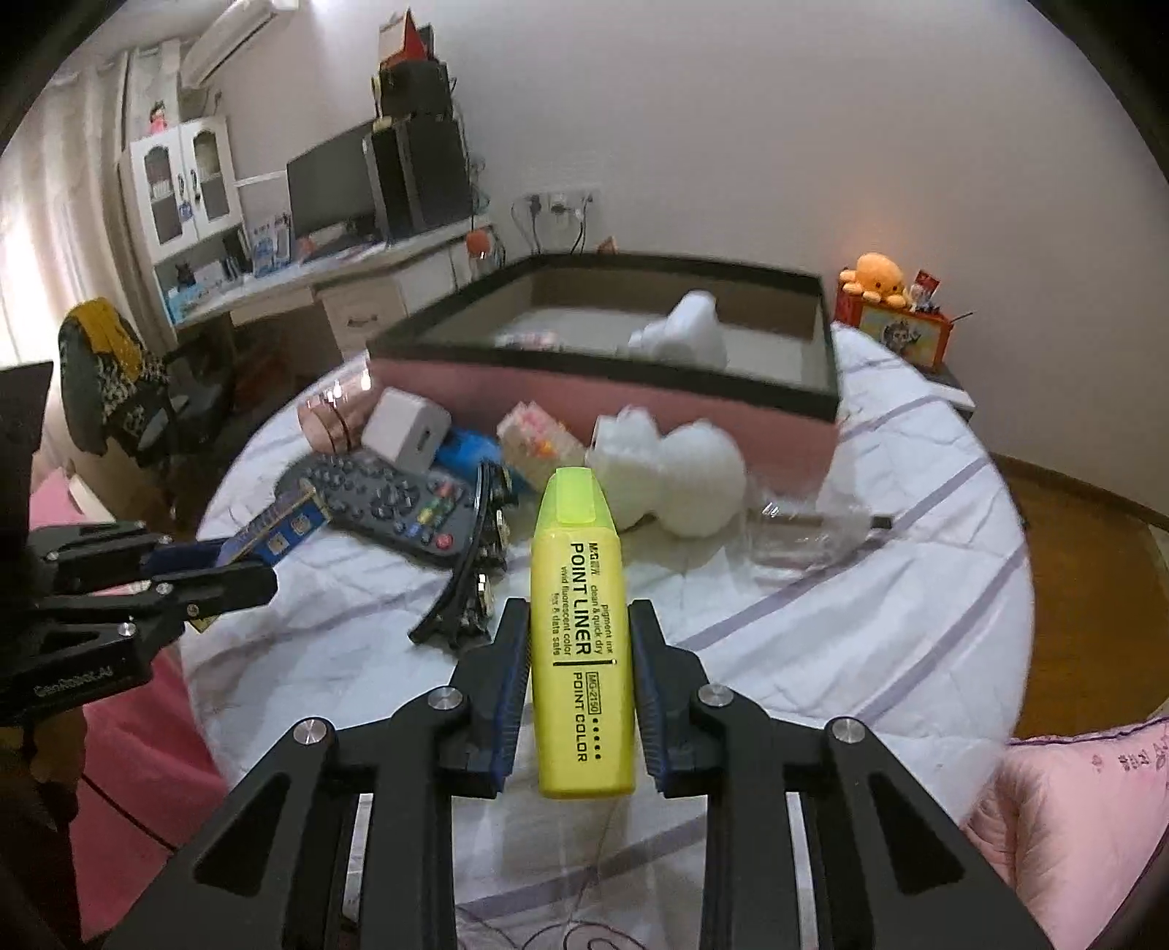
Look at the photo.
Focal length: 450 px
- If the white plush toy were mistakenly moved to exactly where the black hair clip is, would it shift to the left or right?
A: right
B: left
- B
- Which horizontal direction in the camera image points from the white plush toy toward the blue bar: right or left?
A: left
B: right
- A
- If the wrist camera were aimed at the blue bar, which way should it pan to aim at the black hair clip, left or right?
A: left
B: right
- B
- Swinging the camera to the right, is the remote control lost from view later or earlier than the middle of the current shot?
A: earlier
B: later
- A
